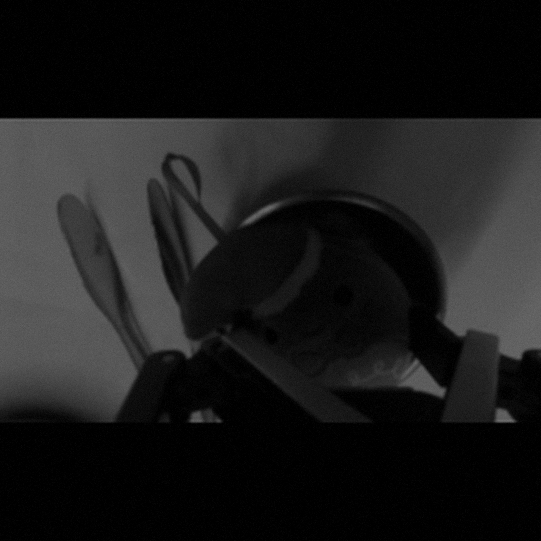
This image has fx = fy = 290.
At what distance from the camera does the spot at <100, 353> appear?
22.5 cm
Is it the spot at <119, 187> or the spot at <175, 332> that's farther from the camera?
the spot at <175, 332>
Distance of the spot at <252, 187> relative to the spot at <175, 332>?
12.0 cm
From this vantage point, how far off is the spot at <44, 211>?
18.8 cm
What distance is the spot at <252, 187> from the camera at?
18.2 cm
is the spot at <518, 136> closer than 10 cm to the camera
no
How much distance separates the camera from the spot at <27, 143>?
17.4 cm
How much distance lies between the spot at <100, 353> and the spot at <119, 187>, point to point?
12.9 cm
